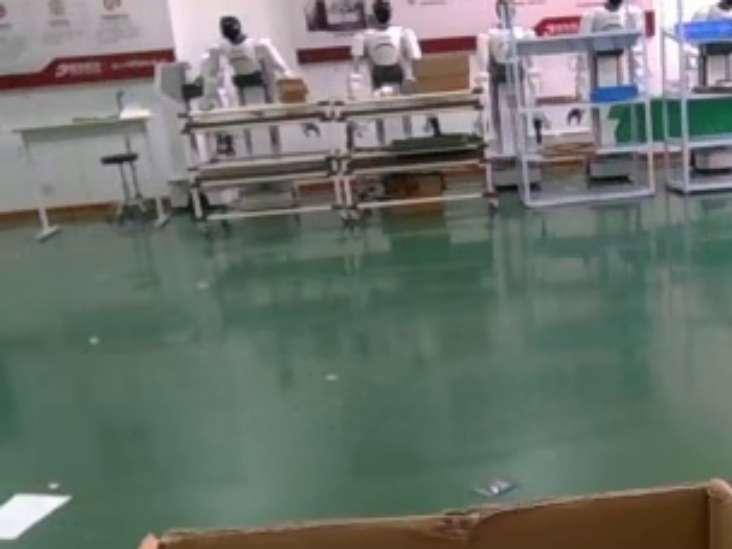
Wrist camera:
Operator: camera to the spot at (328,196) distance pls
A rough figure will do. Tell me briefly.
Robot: 22 ft, roughly.
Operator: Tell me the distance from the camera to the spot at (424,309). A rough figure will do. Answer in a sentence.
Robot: The camera is 14 ft from the spot at (424,309).
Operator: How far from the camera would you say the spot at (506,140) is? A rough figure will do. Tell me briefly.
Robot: About 21 ft from the camera.
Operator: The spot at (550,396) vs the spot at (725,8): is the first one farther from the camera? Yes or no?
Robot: No
